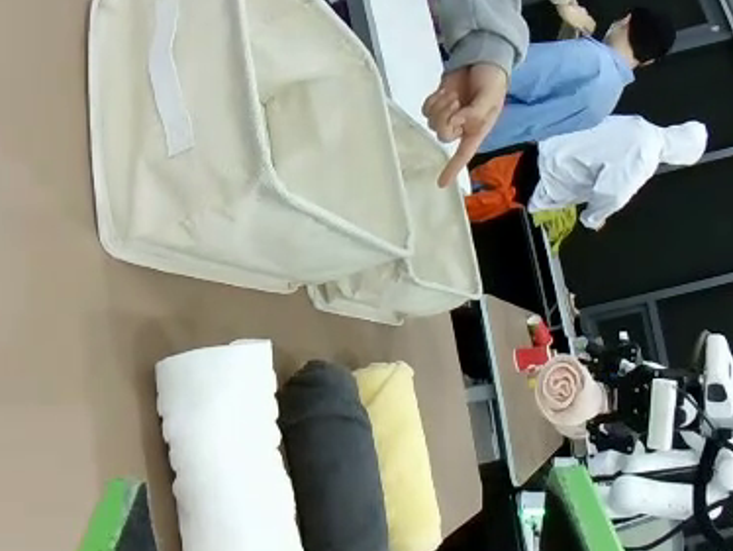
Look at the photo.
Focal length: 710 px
<question>How much further from the lens than the point at (279, 22) is the point at (492, 391) (mm)? Just the number.</question>
<answer>1535</answer>
<question>How much further from the lens than the point at (128, 395) is the point at (438, 69) (mm)? Just the number.</question>
<answer>1327</answer>
<question>What is the depth value of the point at (179, 365) (mm)? Just the number.</question>
<answer>454</answer>
